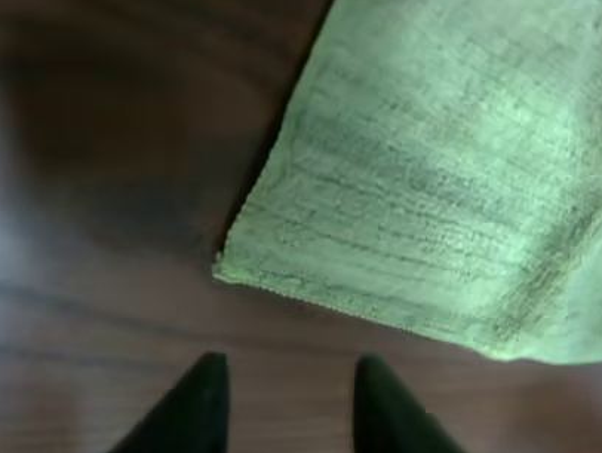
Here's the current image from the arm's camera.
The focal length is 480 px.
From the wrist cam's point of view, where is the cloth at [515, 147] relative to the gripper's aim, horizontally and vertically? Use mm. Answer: 90 mm right; 10 mm up
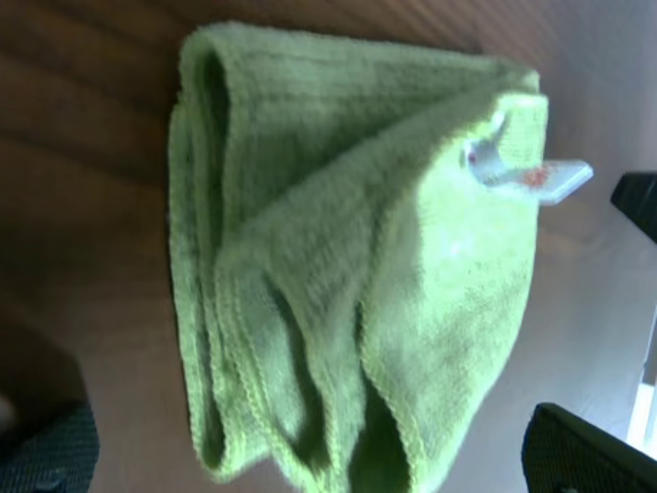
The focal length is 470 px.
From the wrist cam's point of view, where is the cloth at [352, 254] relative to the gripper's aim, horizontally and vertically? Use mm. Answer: 11 mm right; 29 mm up
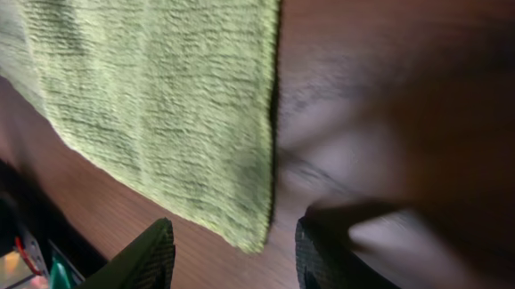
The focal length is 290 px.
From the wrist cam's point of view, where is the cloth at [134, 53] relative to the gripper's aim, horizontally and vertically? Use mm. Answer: 40 mm left; 52 mm up
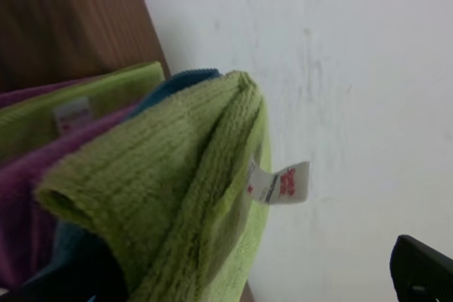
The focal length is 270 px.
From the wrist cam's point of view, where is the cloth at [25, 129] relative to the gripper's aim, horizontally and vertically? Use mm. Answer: 104 mm left; 29 mm up
